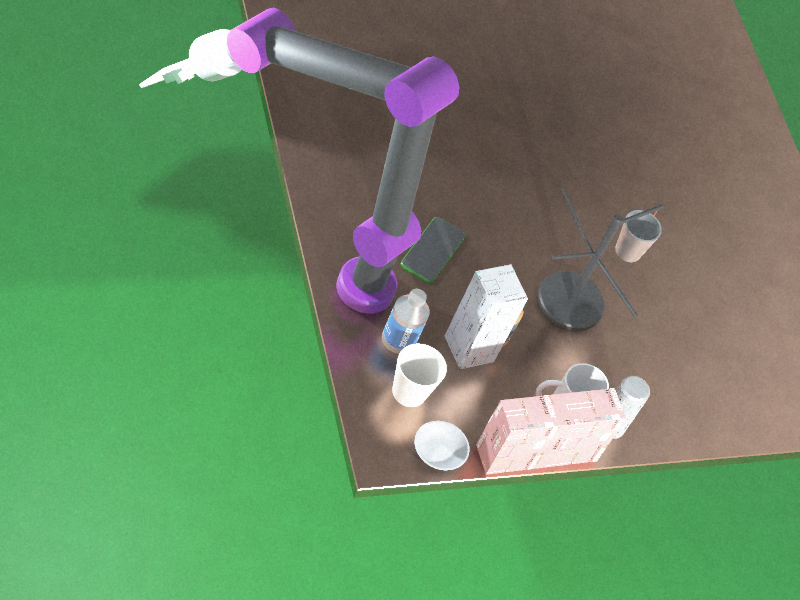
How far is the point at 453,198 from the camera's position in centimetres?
332.3

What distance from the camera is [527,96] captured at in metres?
3.52

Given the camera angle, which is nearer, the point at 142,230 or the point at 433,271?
the point at 433,271

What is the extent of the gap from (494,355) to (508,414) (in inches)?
9.21

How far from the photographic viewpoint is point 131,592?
11.926ft

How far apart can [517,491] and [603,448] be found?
1003mm

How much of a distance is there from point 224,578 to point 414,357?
0.93 metres

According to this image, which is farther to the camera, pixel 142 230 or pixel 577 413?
pixel 142 230

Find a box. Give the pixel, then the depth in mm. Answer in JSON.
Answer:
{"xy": [550, 430], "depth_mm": 2908}

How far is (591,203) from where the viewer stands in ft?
11.16

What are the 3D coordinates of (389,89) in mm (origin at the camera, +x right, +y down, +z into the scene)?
(-16, -328, 2736)

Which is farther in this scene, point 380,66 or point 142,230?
point 142,230

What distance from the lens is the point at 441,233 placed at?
325.6cm

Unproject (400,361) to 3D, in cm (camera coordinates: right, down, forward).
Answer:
(0.1, 10.5, 300.0)

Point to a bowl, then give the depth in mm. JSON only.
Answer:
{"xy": [442, 445], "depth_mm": 2997}

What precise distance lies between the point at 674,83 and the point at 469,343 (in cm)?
91.8

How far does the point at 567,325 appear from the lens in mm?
3201

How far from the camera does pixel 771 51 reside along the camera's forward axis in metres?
5.07

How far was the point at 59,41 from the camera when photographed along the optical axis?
4432 millimetres
